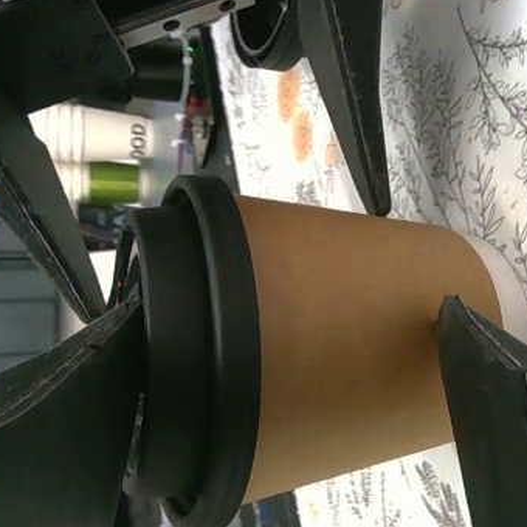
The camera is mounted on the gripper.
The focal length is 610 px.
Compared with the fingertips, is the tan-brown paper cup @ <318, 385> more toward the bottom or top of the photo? The tan-brown paper cup @ <318, 385> is nearer the bottom of the photo than the fingertips.
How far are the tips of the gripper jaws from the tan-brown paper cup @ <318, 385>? From the end effector fingertips to the tan-brown paper cup @ <318, 385> it is 0.9 inches.
